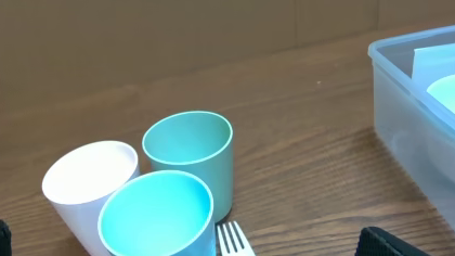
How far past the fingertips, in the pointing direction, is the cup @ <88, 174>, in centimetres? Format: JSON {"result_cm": 18}
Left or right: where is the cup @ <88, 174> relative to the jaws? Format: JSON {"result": "left"}
